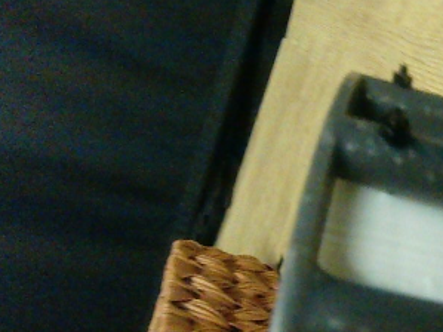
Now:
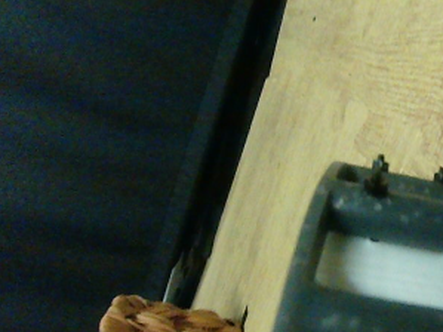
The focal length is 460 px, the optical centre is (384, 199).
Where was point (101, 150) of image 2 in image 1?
[125, 101]
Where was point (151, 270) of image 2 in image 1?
[177, 218]
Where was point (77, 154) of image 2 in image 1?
[103, 104]
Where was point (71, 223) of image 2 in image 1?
[98, 169]
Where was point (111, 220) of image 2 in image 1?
[135, 167]
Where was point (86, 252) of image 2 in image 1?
[112, 197]
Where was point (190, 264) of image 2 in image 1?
[207, 211]
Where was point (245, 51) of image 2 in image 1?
[261, 8]
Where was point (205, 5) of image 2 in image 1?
out of view
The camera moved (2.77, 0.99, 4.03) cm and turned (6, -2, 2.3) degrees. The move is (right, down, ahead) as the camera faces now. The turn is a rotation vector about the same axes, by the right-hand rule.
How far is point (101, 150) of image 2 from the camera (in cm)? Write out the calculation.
Match in image 1: (125, 101)
Lens distortion: too large to triangulate
Estimated depth ≈ 50.3 cm
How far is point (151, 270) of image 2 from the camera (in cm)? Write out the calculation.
Match in image 1: (177, 218)
Lens distortion: too large to triangulate
Estimated depth ≈ 54.1 cm
